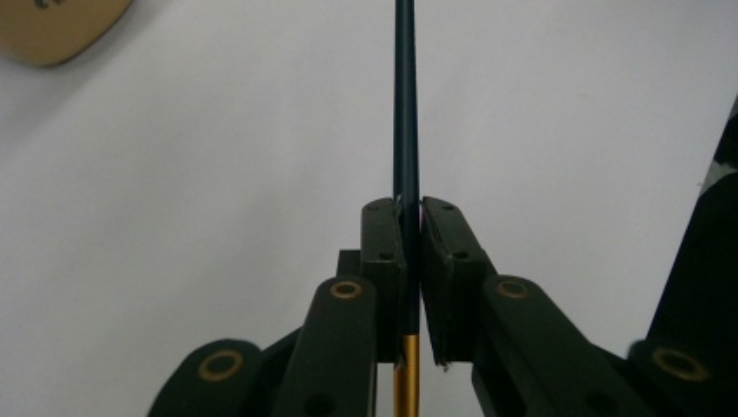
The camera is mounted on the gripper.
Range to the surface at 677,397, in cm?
5.1 cm.
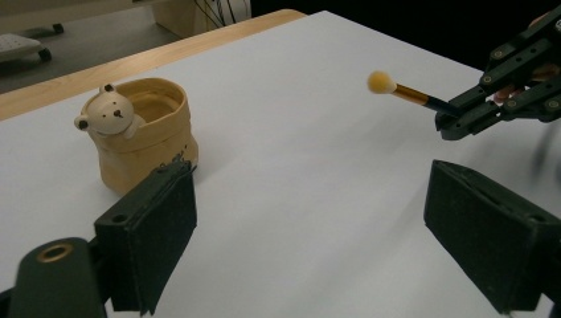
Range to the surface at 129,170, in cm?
22.1 cm.
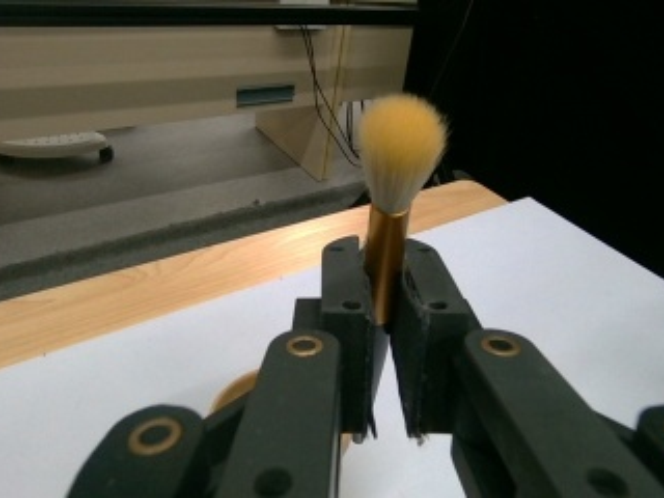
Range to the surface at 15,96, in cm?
111.8 cm.
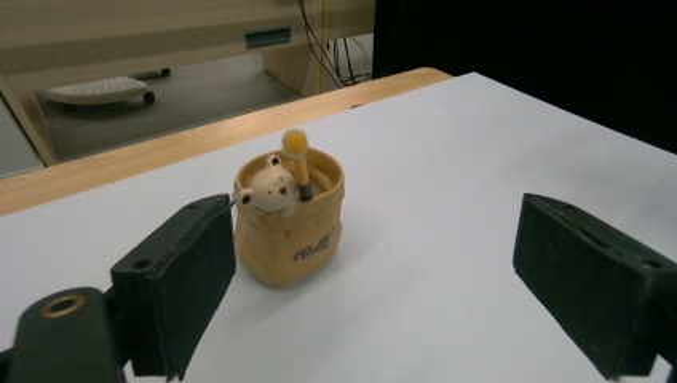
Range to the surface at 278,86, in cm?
199.0 cm.
